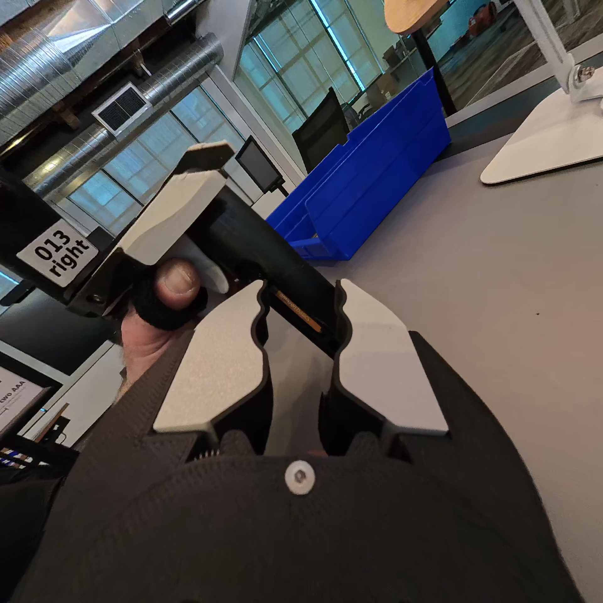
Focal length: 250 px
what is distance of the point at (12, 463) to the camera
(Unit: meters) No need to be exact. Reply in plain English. About 1.2 metres.
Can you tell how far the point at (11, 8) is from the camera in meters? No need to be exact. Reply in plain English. The depth is 1.8 metres.
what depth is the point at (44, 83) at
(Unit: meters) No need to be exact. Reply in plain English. 2.2 metres, roughly.
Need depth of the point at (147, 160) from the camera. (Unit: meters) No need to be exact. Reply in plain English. I'd estimate 4.4 metres.
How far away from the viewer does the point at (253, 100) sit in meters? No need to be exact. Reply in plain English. Around 4.6 metres.
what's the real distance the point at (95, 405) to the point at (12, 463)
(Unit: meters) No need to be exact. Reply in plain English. I get 3.3 metres.
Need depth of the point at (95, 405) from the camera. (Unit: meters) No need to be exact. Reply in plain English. I'd say 3.8 metres.
